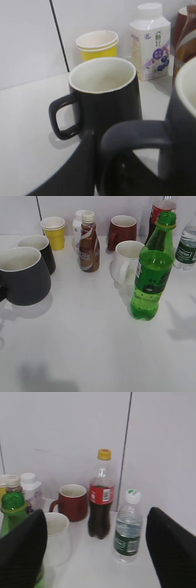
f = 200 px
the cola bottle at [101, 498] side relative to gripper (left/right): right
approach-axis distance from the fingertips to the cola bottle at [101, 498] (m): 0.274
